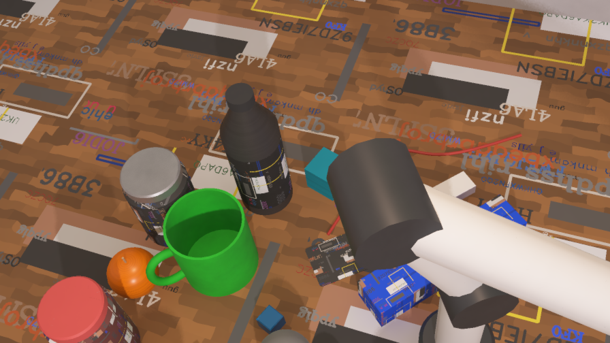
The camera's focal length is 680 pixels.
Which of the mug @ (x=206, y=235) and the jar @ (x=84, y=314) is at the front, depth-wise? Reply in plain English.
Answer: Looks like the jar.
Which of pixel (x=279, y=111) and pixel (x=262, y=109) is at the front, depth-wise? Reply in plain English.
Answer: Looks like pixel (x=262, y=109).
Which of pixel (x=239, y=242) and pixel (x=95, y=231) is at the front, depth-wise? Reply in plain English.
Answer: Looks like pixel (x=239, y=242).
Which of the block @ (x=457, y=186) and pixel (x=346, y=71) is at the front, depth-wise? Reply in plain English.
Answer: Looks like the block @ (x=457, y=186).
Which of pixel (x=412, y=114) and pixel (x=171, y=169) is at the front, depth-wise? Reply in plain English.
Answer: Looks like pixel (x=171, y=169).
